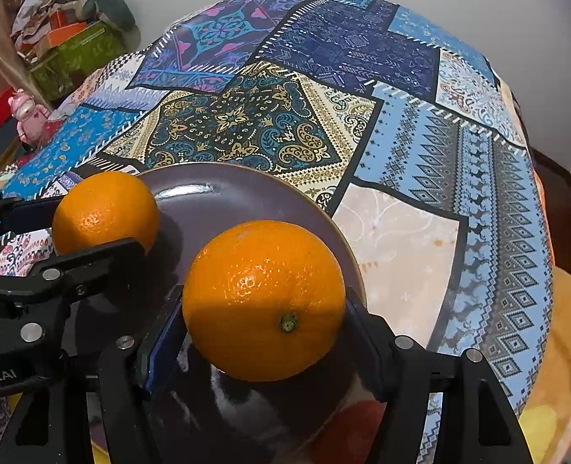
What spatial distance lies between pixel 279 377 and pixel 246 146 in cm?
16.5

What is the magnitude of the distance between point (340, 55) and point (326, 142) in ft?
0.48

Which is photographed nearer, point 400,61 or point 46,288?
point 46,288

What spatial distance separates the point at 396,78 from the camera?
23.2 cm

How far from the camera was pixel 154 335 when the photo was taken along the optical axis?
2.90 inches

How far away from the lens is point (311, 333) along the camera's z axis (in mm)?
86

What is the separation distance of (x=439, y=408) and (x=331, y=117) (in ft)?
0.77

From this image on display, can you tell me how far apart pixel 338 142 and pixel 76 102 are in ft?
3.14

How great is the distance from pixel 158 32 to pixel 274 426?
5.355 ft

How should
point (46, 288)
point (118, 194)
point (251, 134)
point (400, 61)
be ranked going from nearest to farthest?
1. point (46, 288)
2. point (118, 194)
3. point (251, 134)
4. point (400, 61)

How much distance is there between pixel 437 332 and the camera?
0.12 m

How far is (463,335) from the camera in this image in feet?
0.38

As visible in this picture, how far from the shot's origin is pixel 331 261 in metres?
0.10

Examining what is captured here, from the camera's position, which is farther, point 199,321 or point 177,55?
point 177,55

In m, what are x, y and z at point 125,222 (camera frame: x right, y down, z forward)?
(-0.075, -0.004, 0.106)

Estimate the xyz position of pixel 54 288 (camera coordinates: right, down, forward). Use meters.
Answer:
(-0.074, 0.019, 0.058)

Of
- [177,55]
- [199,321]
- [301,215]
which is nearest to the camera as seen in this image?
[199,321]

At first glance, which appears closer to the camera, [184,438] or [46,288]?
[46,288]

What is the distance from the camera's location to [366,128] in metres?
0.21

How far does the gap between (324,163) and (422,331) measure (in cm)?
13.9

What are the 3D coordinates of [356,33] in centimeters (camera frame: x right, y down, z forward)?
(10.4, -26.7, 26.8)

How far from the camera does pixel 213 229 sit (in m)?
0.15

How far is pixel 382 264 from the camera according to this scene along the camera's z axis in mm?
151
